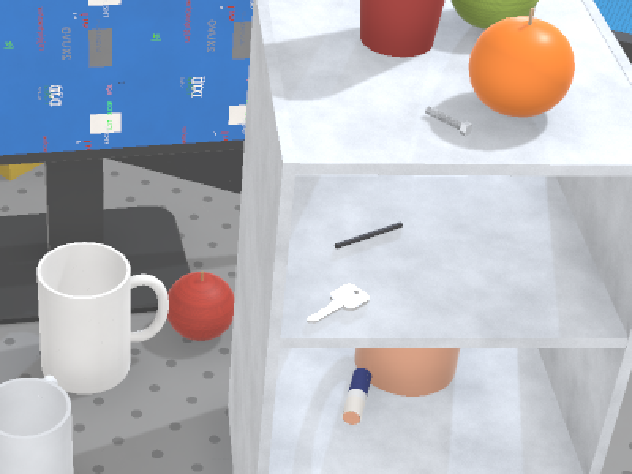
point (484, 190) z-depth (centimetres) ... 104.2
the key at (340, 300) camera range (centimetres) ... 91.3
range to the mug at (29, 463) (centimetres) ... 103.7
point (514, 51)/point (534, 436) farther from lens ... point (534, 436)
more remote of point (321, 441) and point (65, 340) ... point (65, 340)
